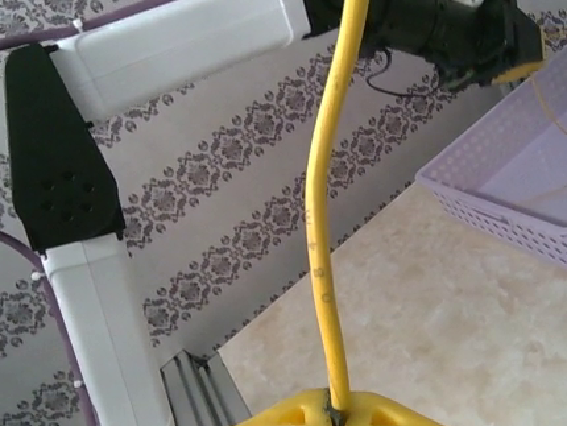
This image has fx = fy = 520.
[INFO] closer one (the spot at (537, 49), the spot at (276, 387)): The spot at (537, 49).
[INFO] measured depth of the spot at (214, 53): 38.0 cm.
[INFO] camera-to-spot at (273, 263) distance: 83.1 cm.
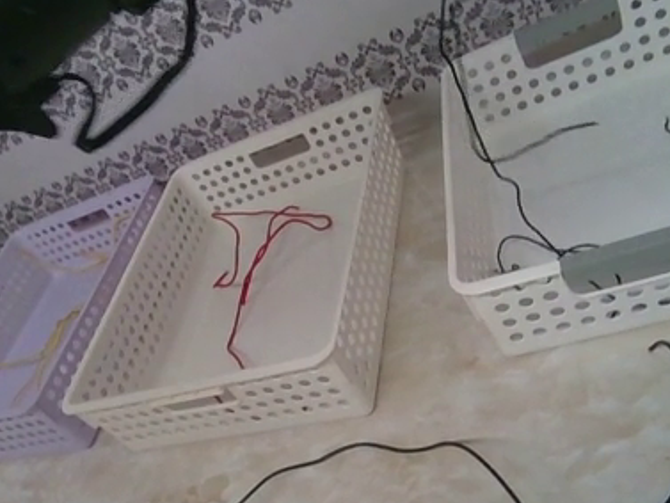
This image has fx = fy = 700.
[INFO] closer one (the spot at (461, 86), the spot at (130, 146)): The spot at (461, 86).
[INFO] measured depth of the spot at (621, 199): 54.2 cm.
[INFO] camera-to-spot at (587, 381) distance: 44.3 cm.
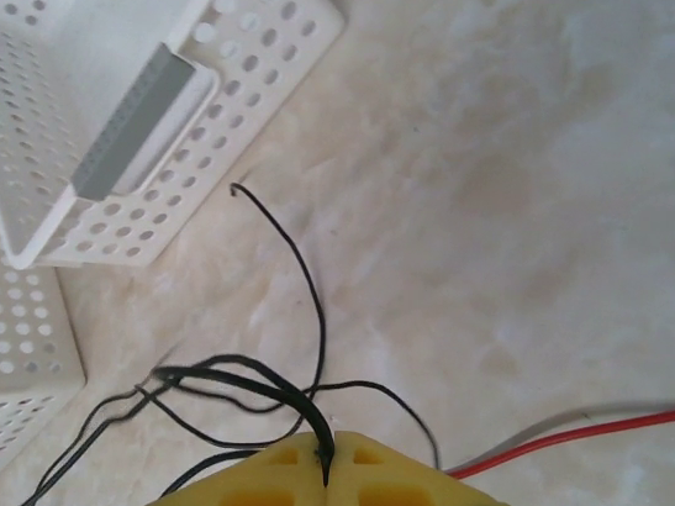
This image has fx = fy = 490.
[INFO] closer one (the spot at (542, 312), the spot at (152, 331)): The spot at (542, 312).
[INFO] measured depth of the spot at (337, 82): 25.4 cm.
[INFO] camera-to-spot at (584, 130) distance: 18.6 cm.
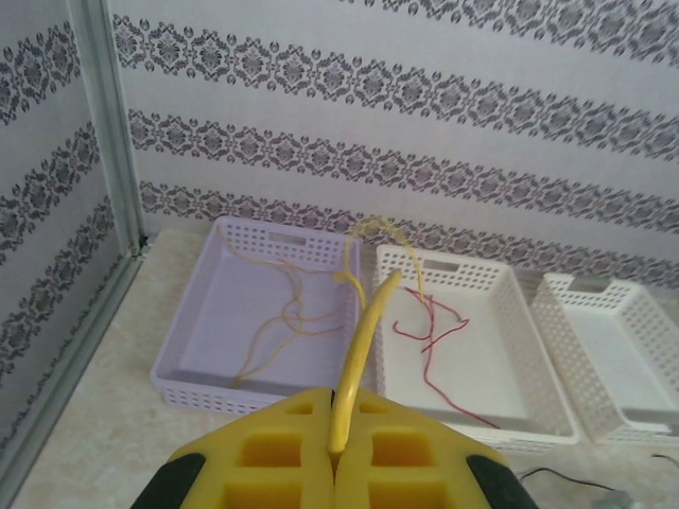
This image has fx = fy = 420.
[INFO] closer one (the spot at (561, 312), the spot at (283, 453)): The spot at (283, 453).
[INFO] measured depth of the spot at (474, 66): 59.8 cm.
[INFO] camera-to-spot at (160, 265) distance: 73.7 cm.
